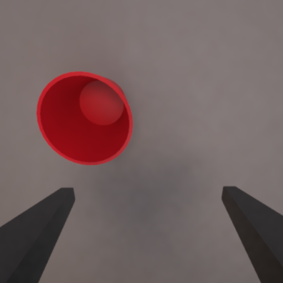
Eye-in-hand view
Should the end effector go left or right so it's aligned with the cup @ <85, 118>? Left, no doubt.
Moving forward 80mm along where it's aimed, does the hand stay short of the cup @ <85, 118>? Yep
